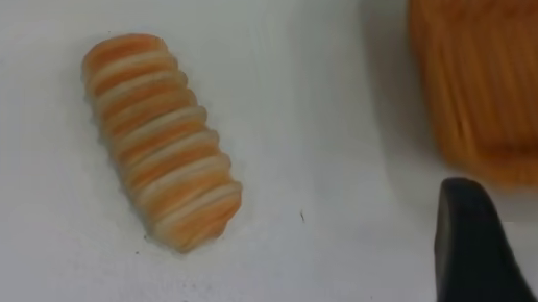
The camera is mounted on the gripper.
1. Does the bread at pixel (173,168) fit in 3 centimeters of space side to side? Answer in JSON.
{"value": false}
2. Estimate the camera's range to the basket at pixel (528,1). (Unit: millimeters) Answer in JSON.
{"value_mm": 524}
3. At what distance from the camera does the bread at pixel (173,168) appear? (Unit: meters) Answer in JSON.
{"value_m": 0.382}
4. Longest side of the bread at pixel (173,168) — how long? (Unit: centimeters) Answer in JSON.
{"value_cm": 14.3}
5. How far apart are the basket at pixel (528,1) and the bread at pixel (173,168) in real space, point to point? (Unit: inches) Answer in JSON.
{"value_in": 12.4}
